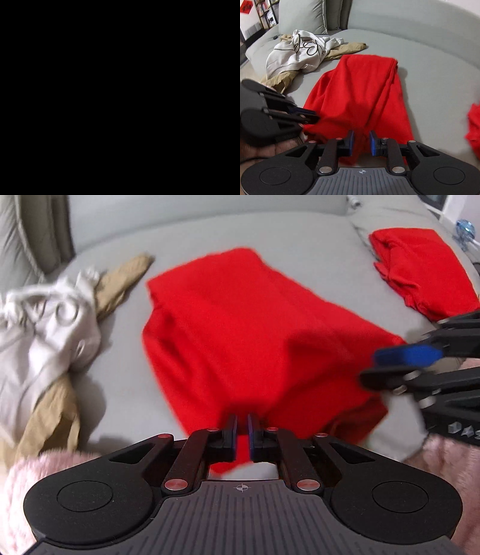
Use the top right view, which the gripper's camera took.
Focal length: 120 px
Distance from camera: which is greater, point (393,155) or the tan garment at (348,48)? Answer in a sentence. I'd go with the tan garment at (348,48).
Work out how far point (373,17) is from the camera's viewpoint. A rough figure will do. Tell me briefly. 63 cm or so.
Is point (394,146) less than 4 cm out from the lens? nope
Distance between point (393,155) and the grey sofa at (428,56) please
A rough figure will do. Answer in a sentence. My estimate is 46 cm.
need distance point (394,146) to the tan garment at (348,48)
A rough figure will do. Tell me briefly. Estimated: 44 cm.
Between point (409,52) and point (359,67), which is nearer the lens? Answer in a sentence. Pretty sure it's point (359,67).
